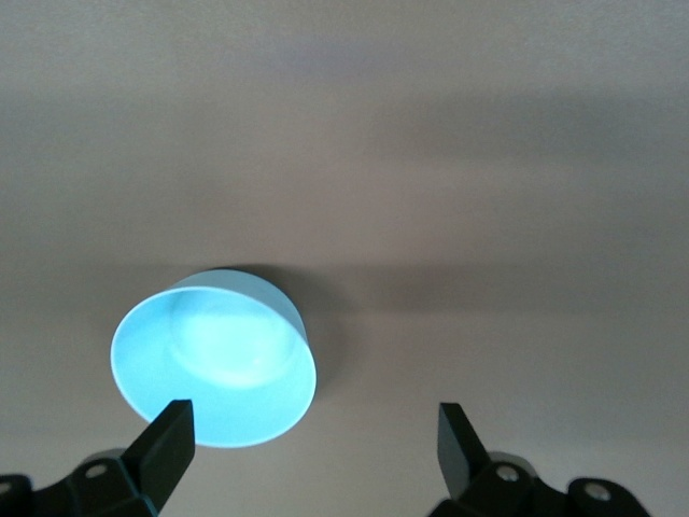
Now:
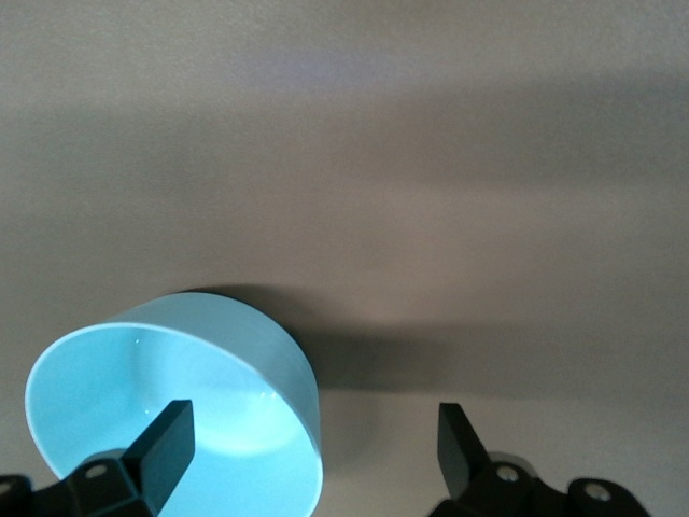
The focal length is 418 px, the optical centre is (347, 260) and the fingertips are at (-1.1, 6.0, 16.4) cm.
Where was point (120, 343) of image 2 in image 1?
[166, 301]
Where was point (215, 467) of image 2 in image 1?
[228, 397]
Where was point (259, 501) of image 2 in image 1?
[265, 414]
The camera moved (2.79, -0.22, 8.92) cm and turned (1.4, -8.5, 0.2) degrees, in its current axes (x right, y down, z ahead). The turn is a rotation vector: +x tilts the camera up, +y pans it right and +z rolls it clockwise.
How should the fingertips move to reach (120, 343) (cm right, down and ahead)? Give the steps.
Same point in image 1: (166, 301)
Lens distortion: small
With the camera's turn undone = (166, 301) rotated by (-1.4, 8.5, -0.2) degrees = (235, 310)
Disparity in x = 235 - 120 = 115 px
Pixels from centre = 235 - 347 = -112 px
Depth = (focal length × move right - pixels from centre × move ahead) / disparity = (418 × 2.79 - (-112) × 8.92) / 115 = (1166.22 - (-999.04)) / 115 = 2165.26 / 115 = 18.8 cm
Right of the camera = (x - centre x) × depth / focal length = (120 - 347) × 18.8 / 418 = -10.2 cm
Down from the camera = (y - centre y) × depth / focal length = (343 - 260) × 18.8 / 418 = 3.7 cm
From the fingertips = (right, down, depth) - fingertips = (-10.2, 3.7, 18.8) - (-1.1, 6.0, 16.4) = (-9.1, -2.3, 2.4) cm
Between the fingers? no
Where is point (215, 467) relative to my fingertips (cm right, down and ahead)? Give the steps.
Same point in image 1: (228, 397)
Lens distortion: small
With the camera's turn undone = (228, 397) rotated by (-1.4, 8.5, -0.2) degrees = (293, 404)
Disparity in x = 293 - 215 = 78 px
Pixels from centre = 293 - 347 = -54 px
Depth = (focal length × move right - pixels from centre × move ahead) / disparity = (418 × 2.79 - (-54) × 8.92) / 78 = (1166.22 - (-481.68)) / 78 = 1647.9 / 78 = 21.1 cm
Right of the camera ≈ -6.7 cm
Down from the camera ≈ 10.6 cm
From the fingertips = (right, down, depth) - fingertips = (-6.7, 10.6, 21.1) - (-1.1, 6.0, 16.4) = (-5.6, 4.6, 4.7) cm
Between the fingers? no
